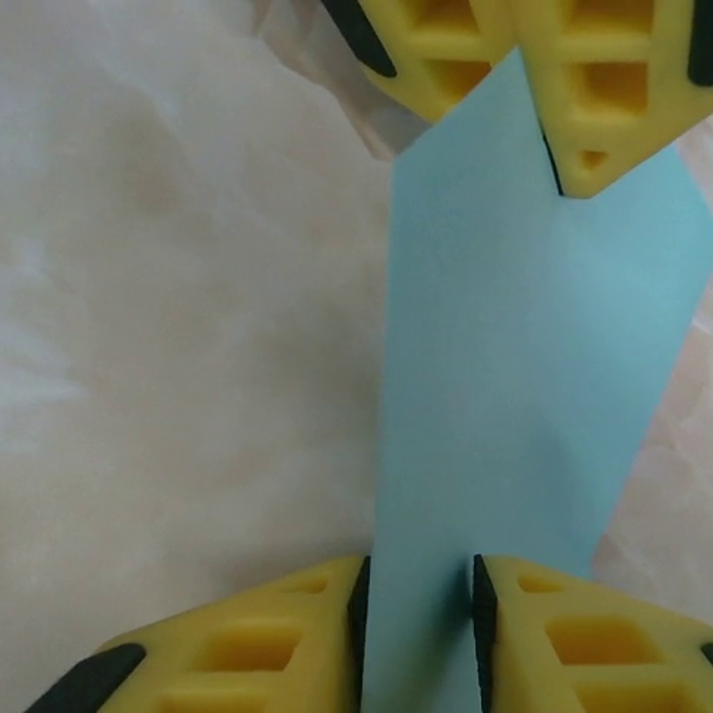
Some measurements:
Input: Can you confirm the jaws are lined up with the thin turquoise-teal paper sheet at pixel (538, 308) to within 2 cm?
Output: No.
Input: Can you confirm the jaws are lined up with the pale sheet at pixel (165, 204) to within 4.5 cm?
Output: No.
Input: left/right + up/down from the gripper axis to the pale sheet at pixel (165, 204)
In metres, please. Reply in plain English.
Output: To center the pale sheet at pixel (165, 204) on the tool axis, the gripper moves 0.05 m left and 0.05 m up.
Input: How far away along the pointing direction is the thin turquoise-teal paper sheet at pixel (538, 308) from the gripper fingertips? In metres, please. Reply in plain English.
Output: Moving straight along its axis, the tool tip reaches the level of the thin turquoise-teal paper sheet at pixel (538, 308) after 0.03 m.
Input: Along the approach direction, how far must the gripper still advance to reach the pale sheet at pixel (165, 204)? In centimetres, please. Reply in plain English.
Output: The axial distance from the jaws to the pale sheet at pixel (165, 204) is 4 cm.
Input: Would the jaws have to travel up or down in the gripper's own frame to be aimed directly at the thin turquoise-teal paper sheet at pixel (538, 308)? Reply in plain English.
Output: In the gripper frame, the vertical direction toward the thin turquoise-teal paper sheet at pixel (538, 308) is up.
